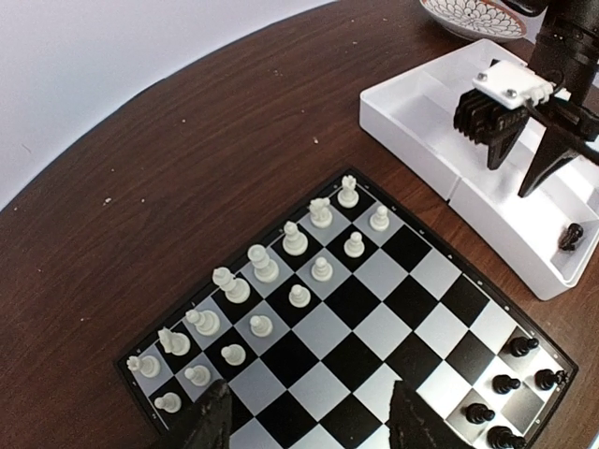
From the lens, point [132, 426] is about 20.6 cm away.
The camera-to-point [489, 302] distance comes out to 21.7 cm.
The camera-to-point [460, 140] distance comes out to 30.9 cm.
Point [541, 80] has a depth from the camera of 16.0 cm.
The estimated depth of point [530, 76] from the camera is 16.3 cm.
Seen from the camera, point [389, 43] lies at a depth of 41.6 cm.
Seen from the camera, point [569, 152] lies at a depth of 18.1 cm.
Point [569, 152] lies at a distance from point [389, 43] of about 33.9 cm.
